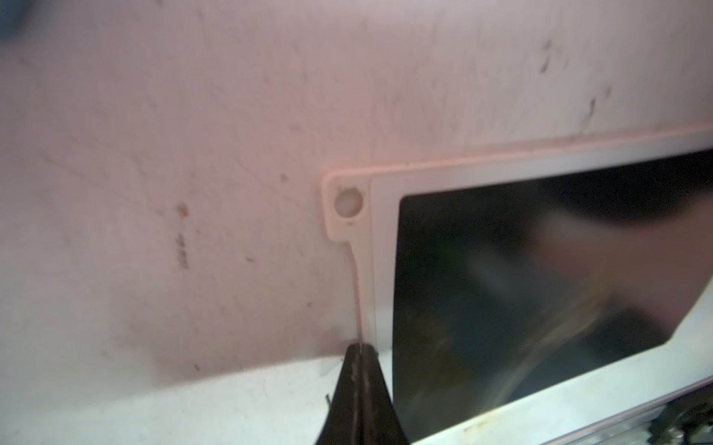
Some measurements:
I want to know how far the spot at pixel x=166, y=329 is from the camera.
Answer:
71 millimetres
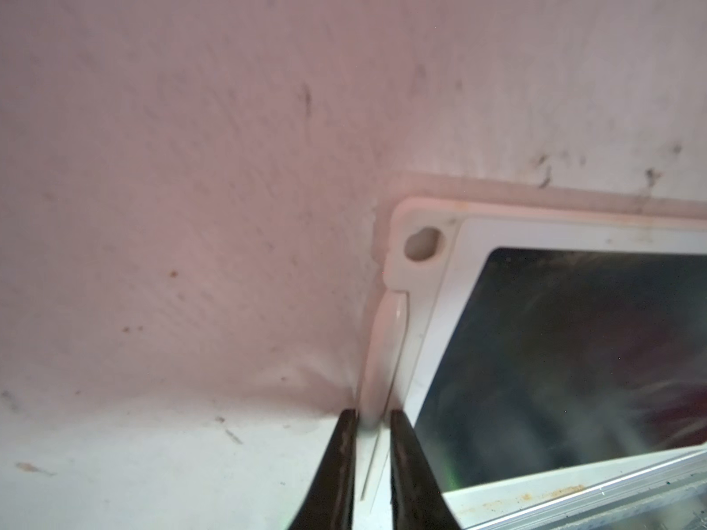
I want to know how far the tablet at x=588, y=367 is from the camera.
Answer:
97 millimetres
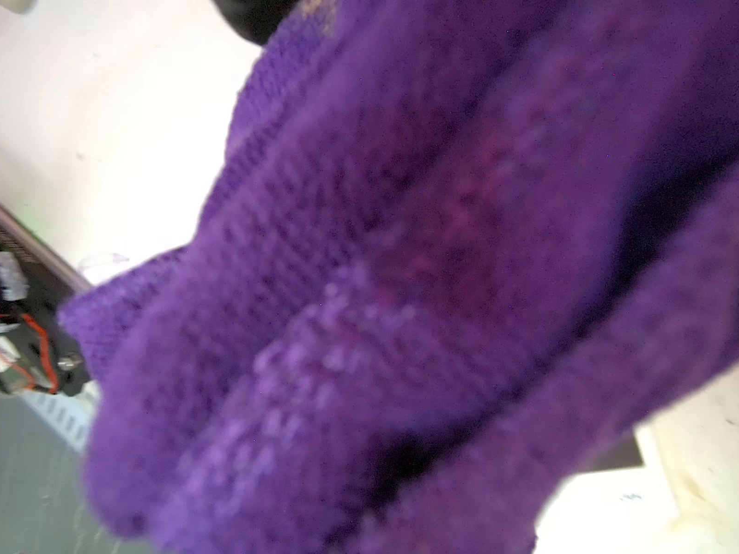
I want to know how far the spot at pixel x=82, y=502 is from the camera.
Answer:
248 millimetres
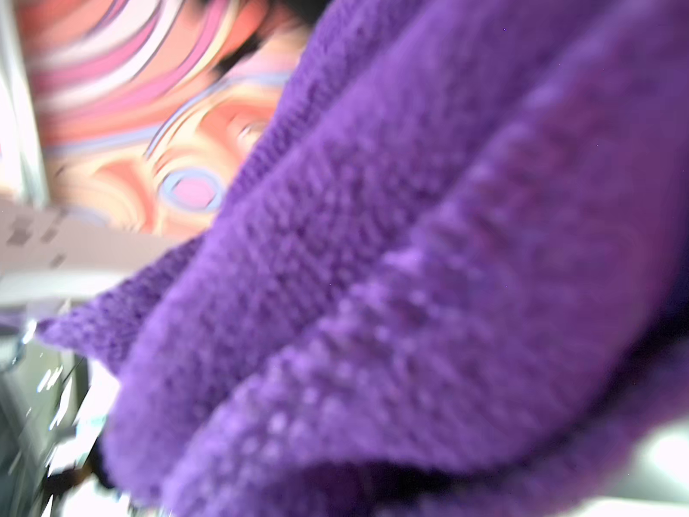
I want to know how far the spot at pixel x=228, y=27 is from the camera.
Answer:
469 millimetres
